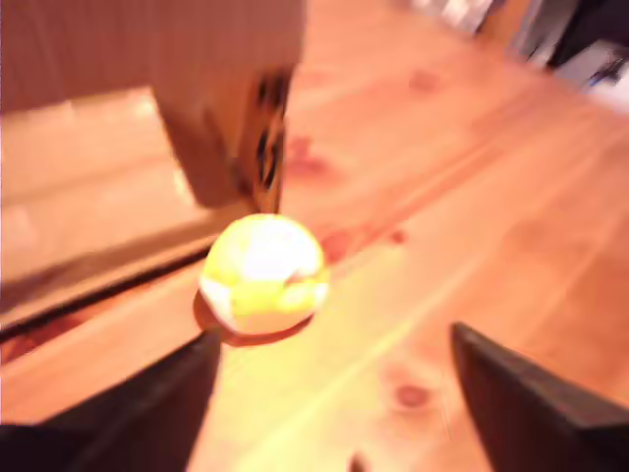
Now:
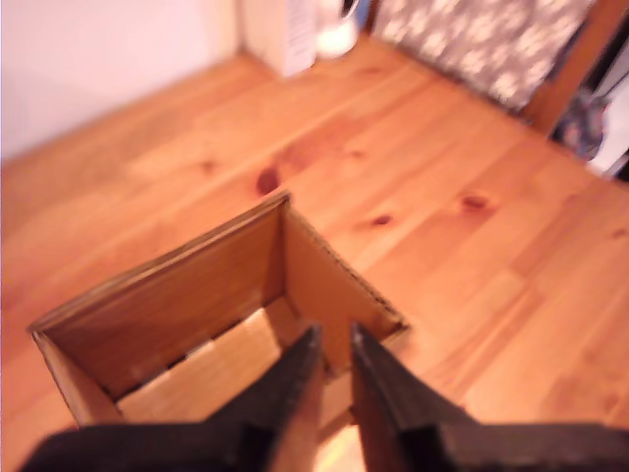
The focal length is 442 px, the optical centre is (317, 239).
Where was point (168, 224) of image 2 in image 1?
hidden
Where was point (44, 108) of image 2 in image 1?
out of view
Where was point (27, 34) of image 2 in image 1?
out of view
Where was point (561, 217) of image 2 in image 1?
[520, 99]
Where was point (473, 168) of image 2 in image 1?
[425, 55]
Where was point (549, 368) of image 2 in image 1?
[510, 210]
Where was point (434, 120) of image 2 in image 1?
[387, 20]
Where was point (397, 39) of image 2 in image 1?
out of view
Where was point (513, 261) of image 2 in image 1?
[467, 123]
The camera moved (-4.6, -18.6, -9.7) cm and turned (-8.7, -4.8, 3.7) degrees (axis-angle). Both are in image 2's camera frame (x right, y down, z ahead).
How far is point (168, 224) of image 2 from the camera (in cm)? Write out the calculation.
Match in image 1: hidden, so can't triangulate
Estimated depth ≈ 45.7 cm
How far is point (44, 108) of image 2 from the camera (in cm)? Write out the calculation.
Match in image 1: out of view, so can't triangulate
Estimated depth ≈ 49.8 cm
